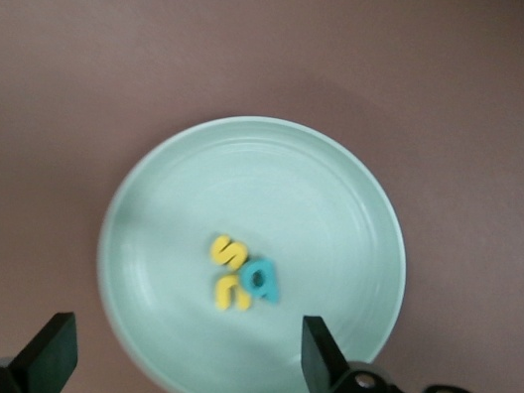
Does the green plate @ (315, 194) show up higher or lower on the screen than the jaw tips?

higher

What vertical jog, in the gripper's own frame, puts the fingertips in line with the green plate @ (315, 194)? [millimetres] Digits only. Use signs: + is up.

42

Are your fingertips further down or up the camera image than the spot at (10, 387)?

up

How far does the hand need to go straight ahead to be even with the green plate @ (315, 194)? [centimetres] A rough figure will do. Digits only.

10

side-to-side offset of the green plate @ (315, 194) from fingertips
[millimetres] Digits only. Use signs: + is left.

-76

